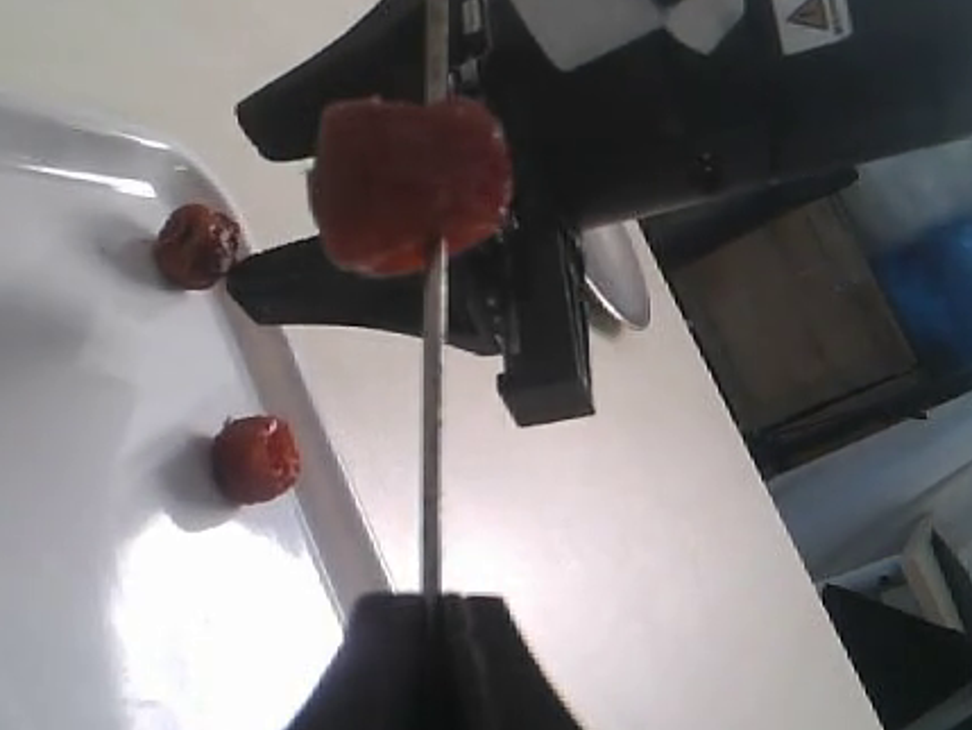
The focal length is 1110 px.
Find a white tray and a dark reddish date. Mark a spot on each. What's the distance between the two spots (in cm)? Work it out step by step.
White tray: at (10, 649), depth: about 22.8 cm
Dark reddish date: at (408, 177), depth: about 11.6 cm
Offset across the image: about 11.2 cm
Depth offset = 22.8 - 11.6 = 11.2 cm
Total distance = sqrt(offset across the image^2 + depth offset^2) = sqrt(11.2^2 + 11.2^2) = 15.8 cm
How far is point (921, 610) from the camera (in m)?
1.663
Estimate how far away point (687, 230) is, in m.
2.510
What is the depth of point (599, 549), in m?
0.535
